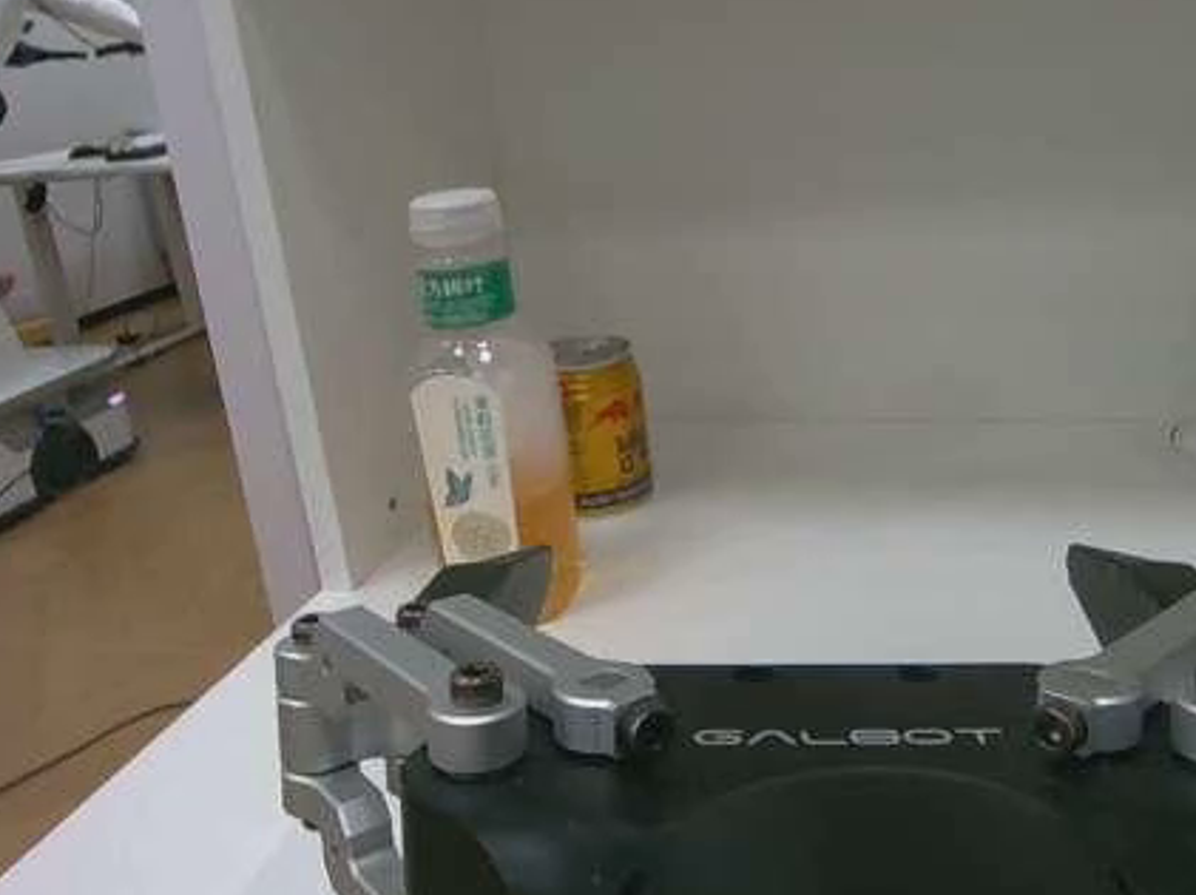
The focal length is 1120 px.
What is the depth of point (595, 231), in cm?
74.2
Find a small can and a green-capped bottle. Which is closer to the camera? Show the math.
Small can: at (600, 421), depth: about 61.5 cm
Green-capped bottle: at (478, 438), depth: about 49.7 cm
Comparison: 49.7 < 61.5
Answer: green-capped bottle
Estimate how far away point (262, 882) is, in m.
0.37
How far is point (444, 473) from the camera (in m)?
0.51
